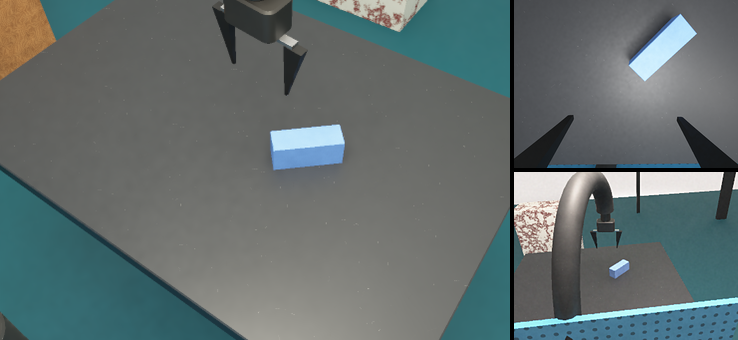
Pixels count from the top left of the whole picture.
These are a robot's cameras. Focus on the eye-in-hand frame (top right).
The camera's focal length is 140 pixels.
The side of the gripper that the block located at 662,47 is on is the right.
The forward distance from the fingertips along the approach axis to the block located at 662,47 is 0.127 m.
